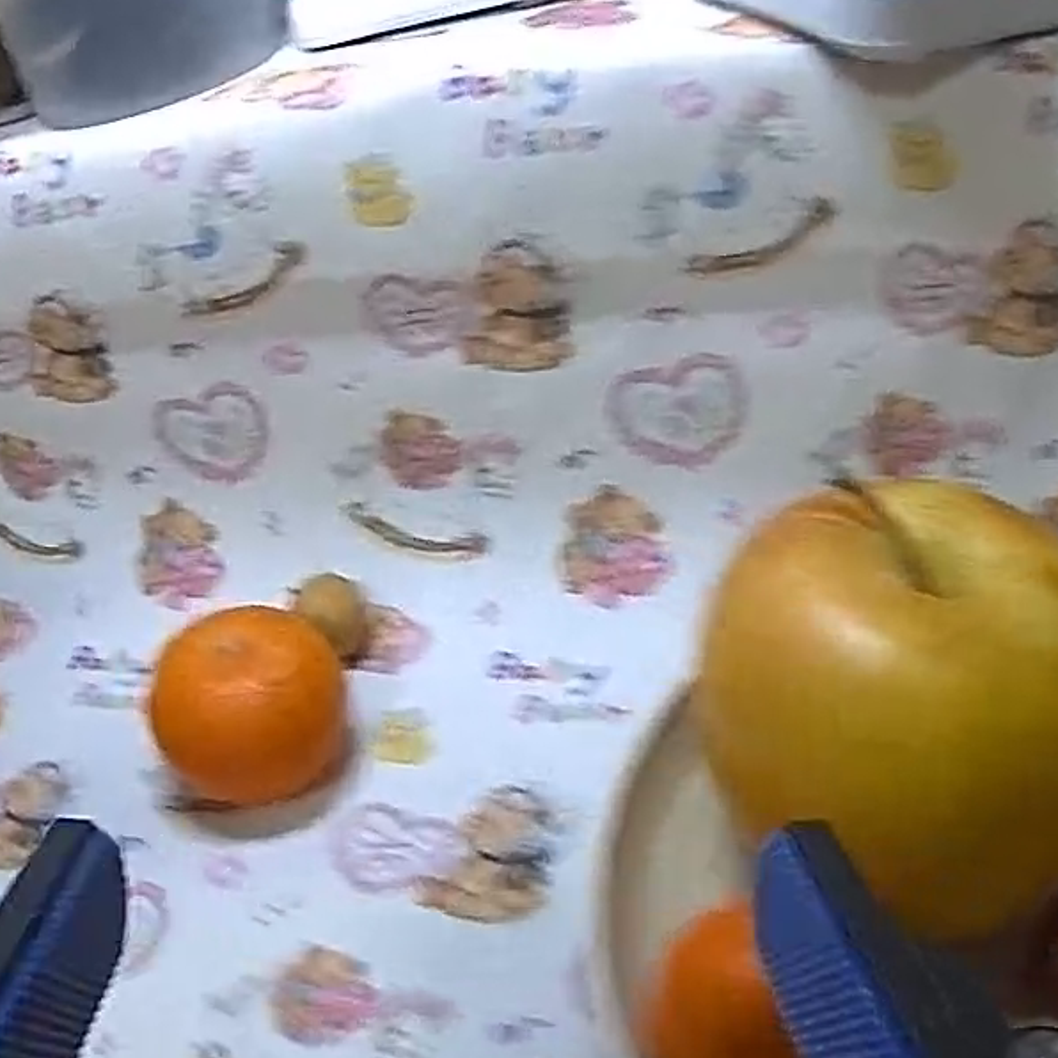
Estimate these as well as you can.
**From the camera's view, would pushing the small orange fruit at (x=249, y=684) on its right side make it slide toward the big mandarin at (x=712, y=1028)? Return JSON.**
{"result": "no"}

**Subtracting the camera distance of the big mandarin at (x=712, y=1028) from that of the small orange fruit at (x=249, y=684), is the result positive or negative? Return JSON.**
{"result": "positive"}

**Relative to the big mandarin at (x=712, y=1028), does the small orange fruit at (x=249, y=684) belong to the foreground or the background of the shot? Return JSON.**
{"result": "the background"}

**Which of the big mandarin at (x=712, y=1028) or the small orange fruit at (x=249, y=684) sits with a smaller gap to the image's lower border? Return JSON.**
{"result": "the big mandarin"}

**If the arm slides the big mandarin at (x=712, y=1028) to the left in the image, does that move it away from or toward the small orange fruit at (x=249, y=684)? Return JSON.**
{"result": "toward"}

